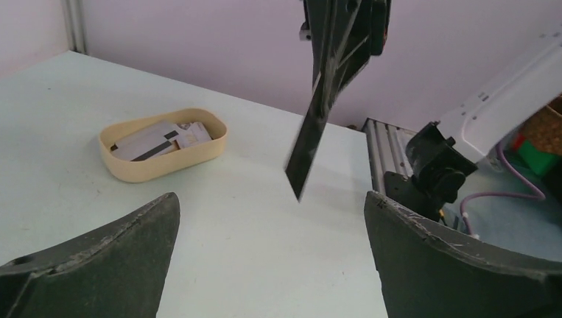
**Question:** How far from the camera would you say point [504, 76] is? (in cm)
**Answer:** Roughly 39.5 cm from the viewpoint.

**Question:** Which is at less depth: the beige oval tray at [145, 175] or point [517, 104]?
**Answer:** Point [517, 104], by the look of it.

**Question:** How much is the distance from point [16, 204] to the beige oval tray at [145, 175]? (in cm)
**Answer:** Looks like 14.9 cm.

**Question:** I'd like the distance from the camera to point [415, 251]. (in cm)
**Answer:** I'd estimate 9.6 cm.

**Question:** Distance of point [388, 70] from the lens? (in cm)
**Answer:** 70.4 cm.

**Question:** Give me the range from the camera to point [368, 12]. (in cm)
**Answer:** Depth: 24.6 cm.

